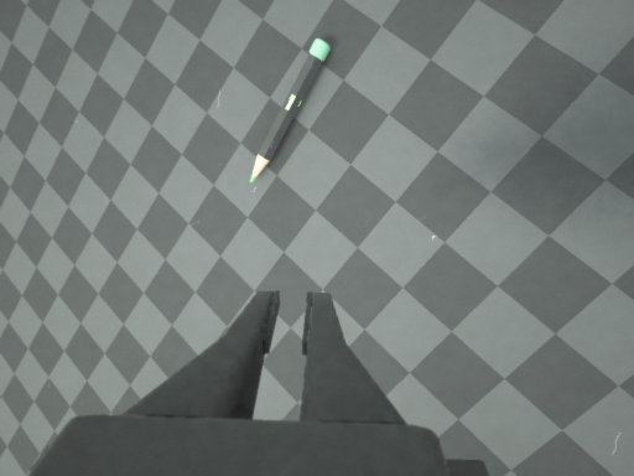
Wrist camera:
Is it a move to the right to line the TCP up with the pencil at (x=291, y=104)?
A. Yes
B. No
B
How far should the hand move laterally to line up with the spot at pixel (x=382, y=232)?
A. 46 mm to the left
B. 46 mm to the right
B
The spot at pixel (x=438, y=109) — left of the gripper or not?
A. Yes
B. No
B
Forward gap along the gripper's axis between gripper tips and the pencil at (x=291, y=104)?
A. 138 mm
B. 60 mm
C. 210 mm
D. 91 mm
A
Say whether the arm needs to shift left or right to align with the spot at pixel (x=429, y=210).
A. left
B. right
B
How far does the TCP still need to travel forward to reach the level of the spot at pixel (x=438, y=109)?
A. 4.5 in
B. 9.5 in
A
